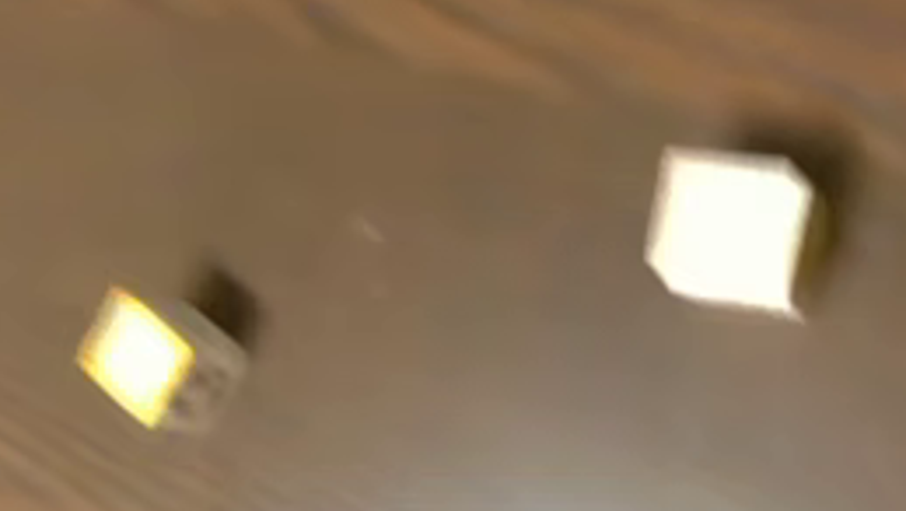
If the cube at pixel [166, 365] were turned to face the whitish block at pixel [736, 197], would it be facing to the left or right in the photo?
right
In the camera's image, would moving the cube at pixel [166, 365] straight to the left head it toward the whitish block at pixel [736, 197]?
no
